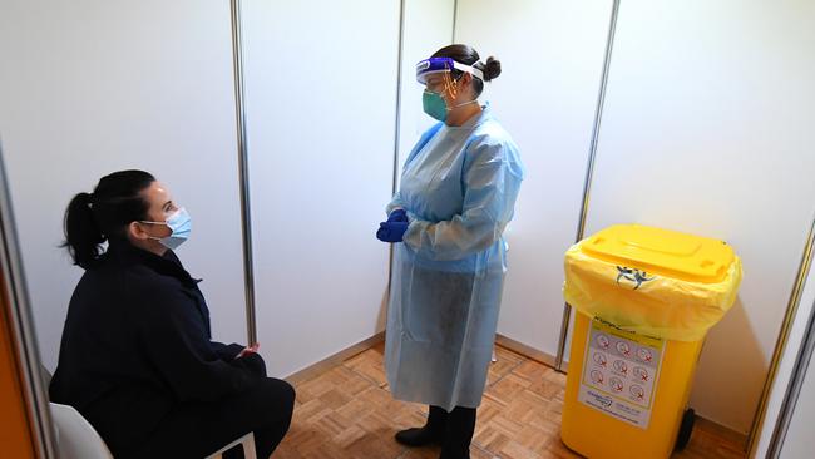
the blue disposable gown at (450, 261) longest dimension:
4 feet
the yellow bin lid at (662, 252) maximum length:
2 feet
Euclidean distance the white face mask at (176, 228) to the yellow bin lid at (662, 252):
6 feet
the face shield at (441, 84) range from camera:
6 feet
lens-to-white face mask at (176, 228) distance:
5 feet
